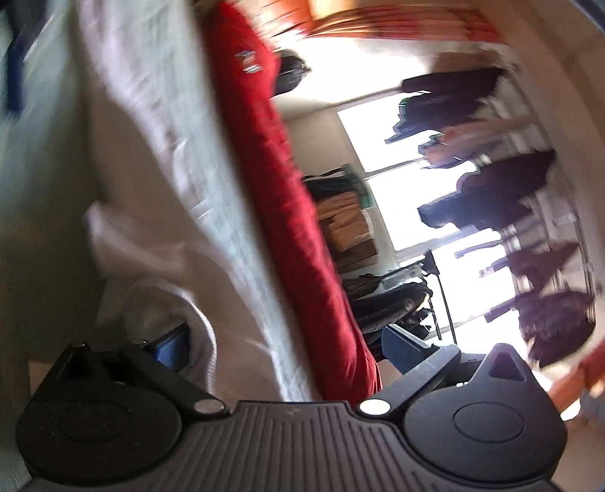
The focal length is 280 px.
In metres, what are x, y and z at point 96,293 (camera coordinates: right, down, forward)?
(-0.128, 0.022, 0.153)

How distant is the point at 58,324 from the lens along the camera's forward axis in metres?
0.124

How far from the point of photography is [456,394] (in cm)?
5.6

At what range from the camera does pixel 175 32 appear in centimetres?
46.2

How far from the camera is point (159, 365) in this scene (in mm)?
73

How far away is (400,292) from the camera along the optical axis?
5.349ft

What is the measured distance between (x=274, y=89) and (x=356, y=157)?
3.503 ft

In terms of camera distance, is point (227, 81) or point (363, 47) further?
point (363, 47)

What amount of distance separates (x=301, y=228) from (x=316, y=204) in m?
1.262

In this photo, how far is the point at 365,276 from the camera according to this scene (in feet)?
6.960

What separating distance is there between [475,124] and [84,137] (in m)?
1.980

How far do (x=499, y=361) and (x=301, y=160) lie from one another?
2.718 meters

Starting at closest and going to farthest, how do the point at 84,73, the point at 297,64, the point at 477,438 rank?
the point at 477,438 → the point at 84,73 → the point at 297,64

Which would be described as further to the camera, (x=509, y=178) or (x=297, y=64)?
(x=297, y=64)

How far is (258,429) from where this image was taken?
0.051 m

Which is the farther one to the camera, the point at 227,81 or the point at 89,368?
the point at 227,81

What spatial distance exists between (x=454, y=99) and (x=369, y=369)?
81.36 inches

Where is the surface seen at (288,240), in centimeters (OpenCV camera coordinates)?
(-1.0, -4.8, 71.3)

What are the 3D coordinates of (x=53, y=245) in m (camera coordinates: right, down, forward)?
(-0.156, -0.009, 0.136)

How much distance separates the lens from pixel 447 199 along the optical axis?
6.169 feet

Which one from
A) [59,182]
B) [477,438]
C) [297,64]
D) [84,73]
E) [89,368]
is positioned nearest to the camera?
[477,438]

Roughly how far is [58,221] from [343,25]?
6.427ft

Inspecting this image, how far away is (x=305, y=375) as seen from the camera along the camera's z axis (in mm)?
625
